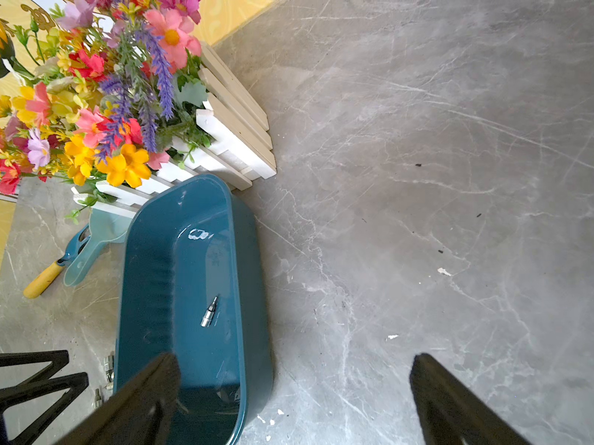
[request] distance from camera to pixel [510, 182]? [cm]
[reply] Close to 21.3 cm.
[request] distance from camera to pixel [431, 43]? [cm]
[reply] Close to 27.4 cm.
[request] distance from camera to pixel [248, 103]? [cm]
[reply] Close to 30.0 cm.
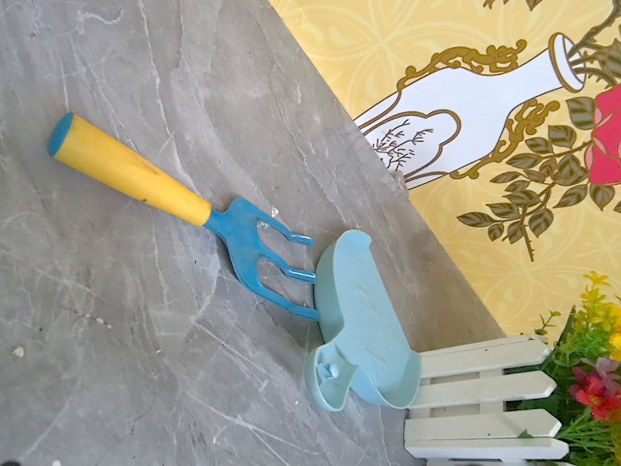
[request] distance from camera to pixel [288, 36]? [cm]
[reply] Close to 49.2 cm.
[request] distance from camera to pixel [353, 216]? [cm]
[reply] Close to 47.0 cm.
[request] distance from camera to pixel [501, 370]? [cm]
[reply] Close to 39.9 cm.
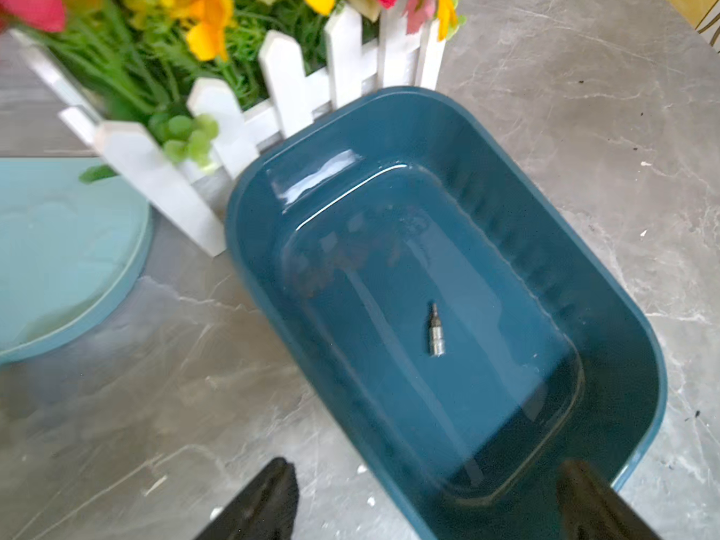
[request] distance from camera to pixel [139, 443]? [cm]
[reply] Close to 23.2 cm.
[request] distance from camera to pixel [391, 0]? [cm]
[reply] Close to 15.2 cm.
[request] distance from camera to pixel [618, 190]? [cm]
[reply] Close to 28.3 cm.
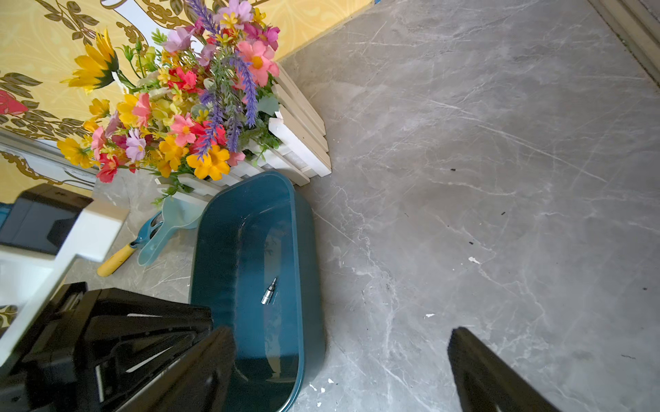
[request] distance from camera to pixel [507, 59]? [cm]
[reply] Close to 27.9 cm.
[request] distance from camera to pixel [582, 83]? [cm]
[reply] Close to 23.9 cm.
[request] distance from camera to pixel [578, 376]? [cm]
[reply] Close to 18.1 cm.
